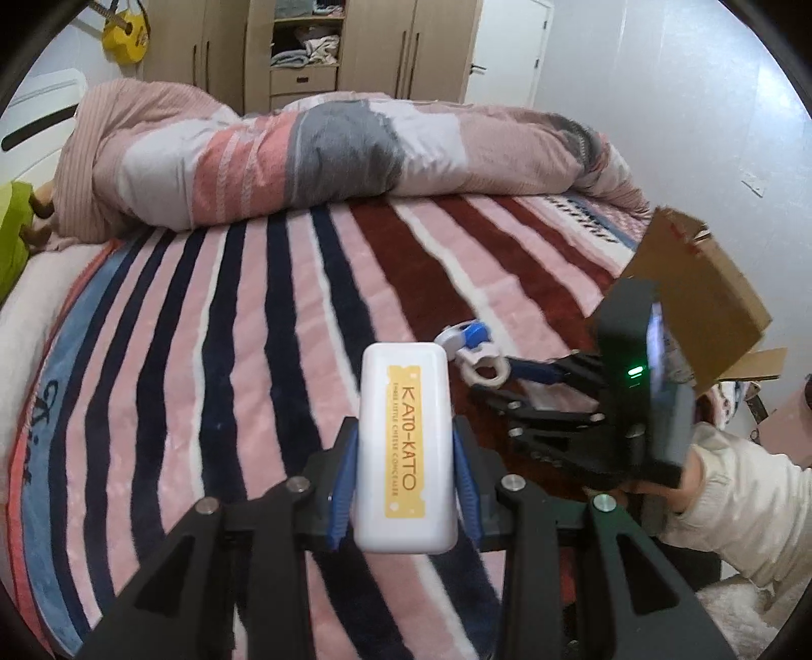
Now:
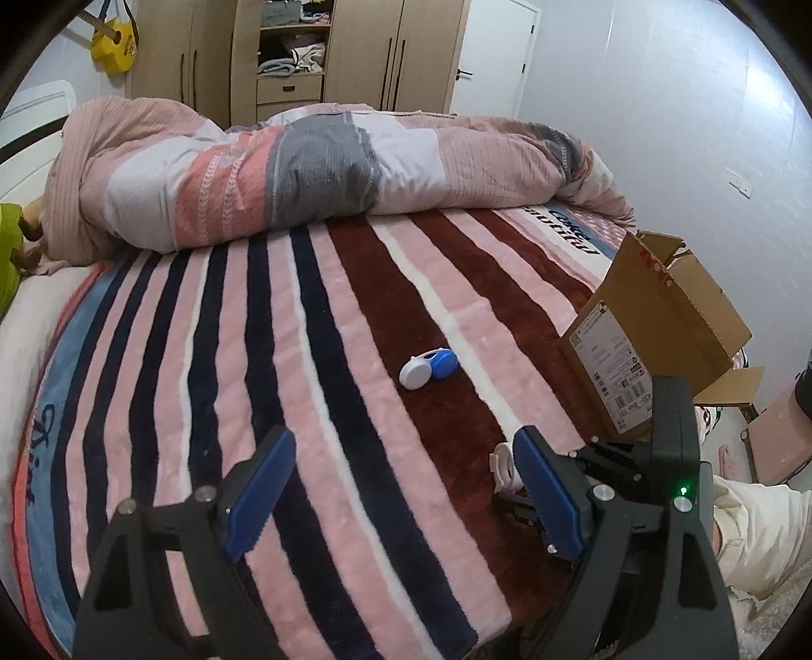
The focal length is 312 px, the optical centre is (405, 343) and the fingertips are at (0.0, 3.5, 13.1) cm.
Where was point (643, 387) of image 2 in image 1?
[673, 363]
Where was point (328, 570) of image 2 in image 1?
[355, 556]
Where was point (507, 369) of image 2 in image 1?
[538, 345]
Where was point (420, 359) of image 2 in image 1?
[454, 330]
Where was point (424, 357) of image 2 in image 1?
[457, 328]
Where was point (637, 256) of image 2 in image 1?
[666, 229]
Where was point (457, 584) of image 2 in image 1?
[493, 567]
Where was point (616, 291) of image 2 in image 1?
[647, 263]
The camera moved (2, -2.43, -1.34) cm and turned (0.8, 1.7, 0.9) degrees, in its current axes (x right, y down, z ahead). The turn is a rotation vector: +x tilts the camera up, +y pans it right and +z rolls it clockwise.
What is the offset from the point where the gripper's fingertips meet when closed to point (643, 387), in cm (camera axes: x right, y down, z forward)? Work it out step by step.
In image 1: (673, 363)
Lens distortion: too large to triangulate
Depth ≈ 23.6 cm
Right of the camera ≈ 23.2 cm
Down from the camera ≈ 4.2 cm
From the fingertips = (right, down, depth) - fingertips = (23.2, 4.2, 23.6) - (0.0, 3.5, 13.1) = (23.2, 0.7, 10.5) cm
Would closing now pinch that exact spot? no
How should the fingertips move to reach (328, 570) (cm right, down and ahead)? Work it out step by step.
In image 1: (355, 556)
Lens distortion: too large to triangulate
Depth ≈ 17.8 cm
Right of the camera ≈ -5.6 cm
Down from the camera ≈ 16.5 cm
From the fingertips = (right, down, depth) - fingertips = (-5.6, 16.5, 17.8) - (0.0, 3.5, 13.1) = (-5.6, 13.0, 4.7) cm
Would closing now pinch that exact spot? no
